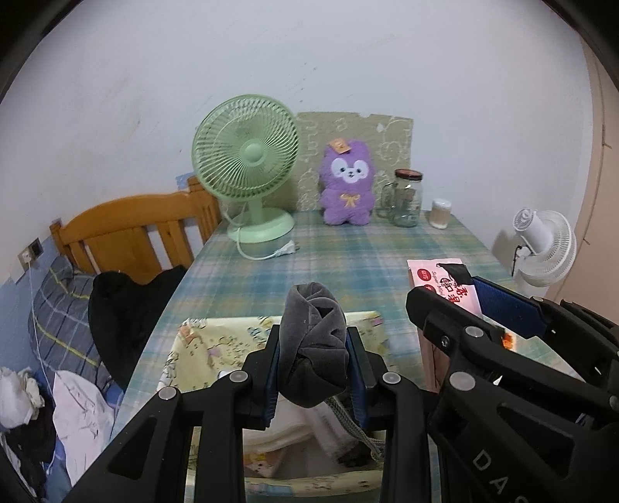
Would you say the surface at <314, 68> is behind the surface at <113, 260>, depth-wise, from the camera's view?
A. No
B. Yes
A

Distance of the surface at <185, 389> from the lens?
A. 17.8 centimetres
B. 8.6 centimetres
A

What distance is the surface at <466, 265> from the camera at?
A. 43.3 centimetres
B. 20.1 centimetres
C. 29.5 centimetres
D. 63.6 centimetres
A

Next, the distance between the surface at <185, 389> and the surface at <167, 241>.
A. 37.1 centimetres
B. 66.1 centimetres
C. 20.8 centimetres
B

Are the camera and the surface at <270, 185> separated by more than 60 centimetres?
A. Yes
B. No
B

